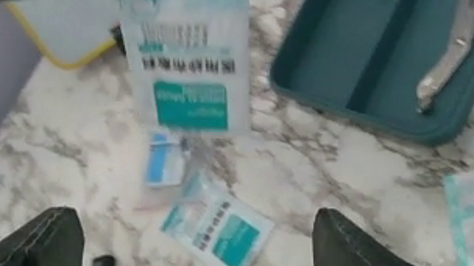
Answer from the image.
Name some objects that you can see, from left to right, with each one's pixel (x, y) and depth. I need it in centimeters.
- small blue white packet: [166, 165], 53.3 cm
- clear plastic object: [170, 157], 53.4 cm

